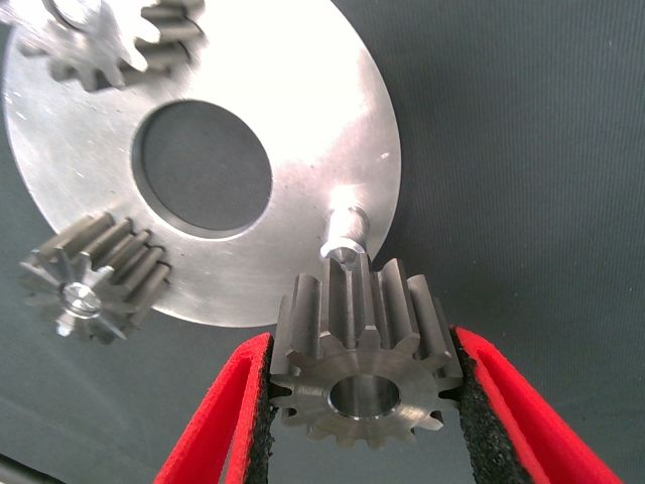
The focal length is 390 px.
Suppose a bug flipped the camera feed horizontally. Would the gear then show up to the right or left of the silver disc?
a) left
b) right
b
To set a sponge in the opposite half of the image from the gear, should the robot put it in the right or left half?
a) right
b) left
a
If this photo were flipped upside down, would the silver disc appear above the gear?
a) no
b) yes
a
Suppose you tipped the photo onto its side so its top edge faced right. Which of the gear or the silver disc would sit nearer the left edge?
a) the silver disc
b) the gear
b
